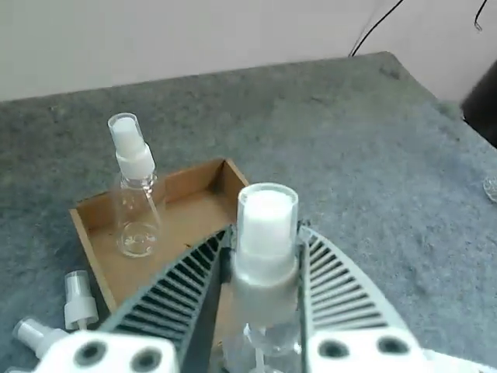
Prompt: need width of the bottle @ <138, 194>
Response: I'd put it at 31mm.

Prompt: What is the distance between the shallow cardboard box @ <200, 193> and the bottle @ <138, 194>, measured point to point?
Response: It comes to 122mm.

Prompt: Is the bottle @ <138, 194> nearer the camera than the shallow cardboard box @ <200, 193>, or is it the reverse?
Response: The bottle is the nearer one.

